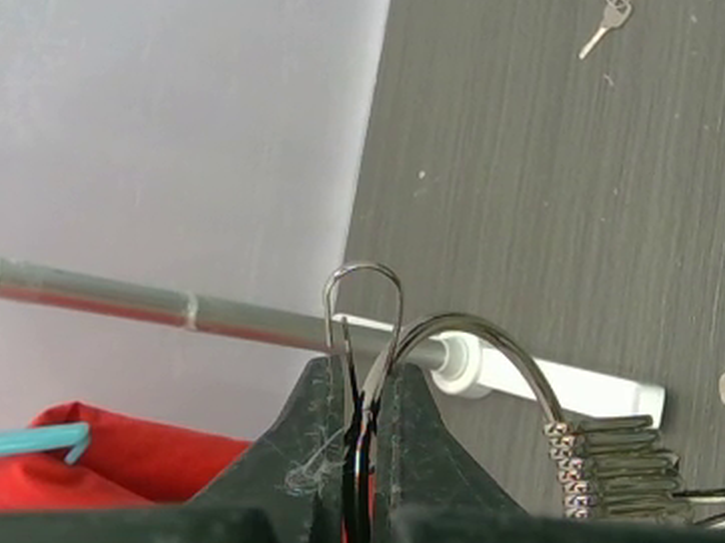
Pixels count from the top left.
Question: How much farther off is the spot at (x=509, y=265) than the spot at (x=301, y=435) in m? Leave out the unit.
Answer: 0.522

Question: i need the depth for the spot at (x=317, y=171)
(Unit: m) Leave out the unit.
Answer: 0.828

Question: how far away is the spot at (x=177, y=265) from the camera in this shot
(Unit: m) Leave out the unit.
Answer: 0.749

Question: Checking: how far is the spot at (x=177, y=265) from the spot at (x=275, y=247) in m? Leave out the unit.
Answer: 0.106

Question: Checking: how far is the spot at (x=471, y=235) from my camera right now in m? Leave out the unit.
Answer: 0.666

